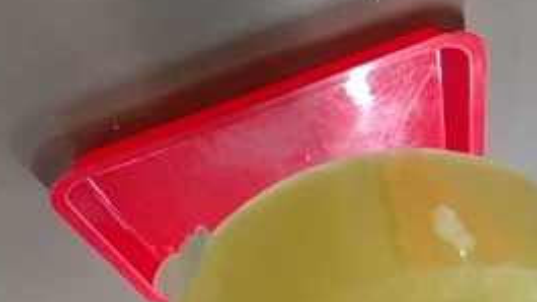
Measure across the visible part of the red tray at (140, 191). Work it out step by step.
Physical span ≈ 33.4 cm
Edges: (91, 243), (485, 58)
Span in the image = √((485 − 91)² + (243 − 58)²) = 435 px
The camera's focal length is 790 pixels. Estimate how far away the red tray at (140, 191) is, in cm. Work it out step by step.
Distance = focal length × physical span ÷ span in the image = 790 × 33.4 ÷ 435 = 60.7 cm
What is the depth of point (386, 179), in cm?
14.5
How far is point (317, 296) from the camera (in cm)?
12.1
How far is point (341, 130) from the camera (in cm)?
61.6
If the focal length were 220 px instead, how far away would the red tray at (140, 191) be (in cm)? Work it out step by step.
Distance = focal length × physical span ÷ span in the image = 220 × 33.4 ÷ 435 = 16.9 cm
